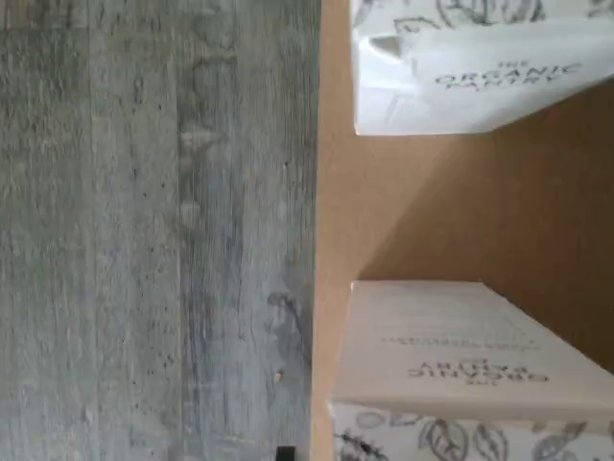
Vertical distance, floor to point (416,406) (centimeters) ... 25
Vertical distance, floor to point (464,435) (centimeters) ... 26
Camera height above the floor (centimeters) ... 37
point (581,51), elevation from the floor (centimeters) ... 25
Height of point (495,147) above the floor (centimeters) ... 7
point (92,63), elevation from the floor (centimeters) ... 0
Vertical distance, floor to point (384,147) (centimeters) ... 7
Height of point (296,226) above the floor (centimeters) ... 0
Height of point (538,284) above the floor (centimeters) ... 8
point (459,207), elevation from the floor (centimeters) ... 7
